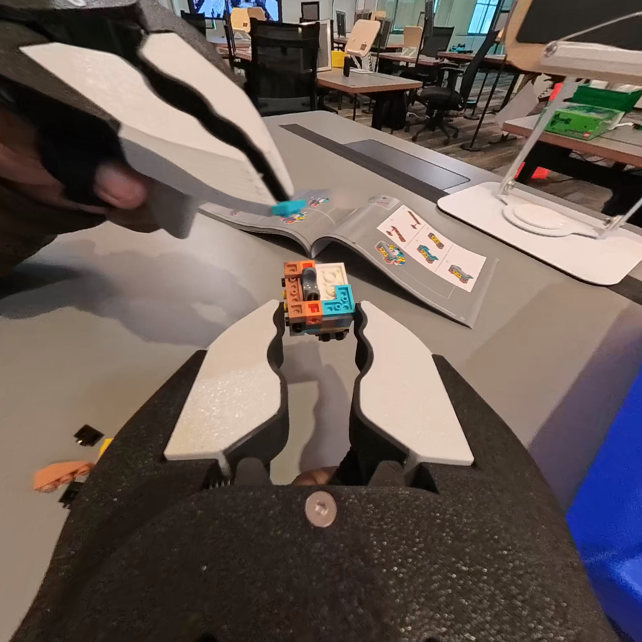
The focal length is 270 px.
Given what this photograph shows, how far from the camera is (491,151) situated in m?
3.25

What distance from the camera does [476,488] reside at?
0.188 feet

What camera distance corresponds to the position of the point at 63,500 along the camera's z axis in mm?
138

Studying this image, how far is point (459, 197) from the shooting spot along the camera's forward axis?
404mm

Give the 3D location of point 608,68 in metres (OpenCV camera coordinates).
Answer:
(0.300, -0.264, 0.282)

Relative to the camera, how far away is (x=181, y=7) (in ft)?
15.01

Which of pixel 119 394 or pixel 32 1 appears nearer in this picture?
pixel 32 1

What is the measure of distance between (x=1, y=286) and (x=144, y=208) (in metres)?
0.22

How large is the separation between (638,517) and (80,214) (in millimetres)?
322

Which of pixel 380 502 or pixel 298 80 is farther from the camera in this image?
pixel 298 80

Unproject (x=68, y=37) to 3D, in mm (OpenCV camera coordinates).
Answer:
(-97, -109, 103)

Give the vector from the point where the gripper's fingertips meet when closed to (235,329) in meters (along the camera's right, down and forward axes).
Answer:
(-0.033, 0.012, -0.040)

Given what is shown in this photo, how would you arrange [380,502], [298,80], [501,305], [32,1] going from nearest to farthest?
[380,502] < [32,1] < [501,305] < [298,80]

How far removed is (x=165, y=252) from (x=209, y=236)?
51mm

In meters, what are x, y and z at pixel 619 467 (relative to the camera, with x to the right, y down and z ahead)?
(0.149, 0.073, 0.134)

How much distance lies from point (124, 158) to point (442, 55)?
5105 millimetres

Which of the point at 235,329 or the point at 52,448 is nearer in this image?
the point at 235,329

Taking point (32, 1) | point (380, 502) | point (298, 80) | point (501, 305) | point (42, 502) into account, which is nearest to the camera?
point (380, 502)

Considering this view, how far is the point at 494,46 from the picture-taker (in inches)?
135.74

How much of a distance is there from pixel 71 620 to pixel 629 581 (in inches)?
6.15

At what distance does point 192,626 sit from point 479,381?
0.21 metres

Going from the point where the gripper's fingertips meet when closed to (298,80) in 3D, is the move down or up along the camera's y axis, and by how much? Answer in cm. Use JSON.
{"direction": "up", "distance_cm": 169.2}

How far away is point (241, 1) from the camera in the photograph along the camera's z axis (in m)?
4.41

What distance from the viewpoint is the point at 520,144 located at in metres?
3.49

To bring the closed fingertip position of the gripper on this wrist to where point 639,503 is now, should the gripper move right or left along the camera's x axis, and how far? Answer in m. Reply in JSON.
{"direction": "right", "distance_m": 0.121}

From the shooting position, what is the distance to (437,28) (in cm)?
369.1

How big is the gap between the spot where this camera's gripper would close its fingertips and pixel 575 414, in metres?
0.20
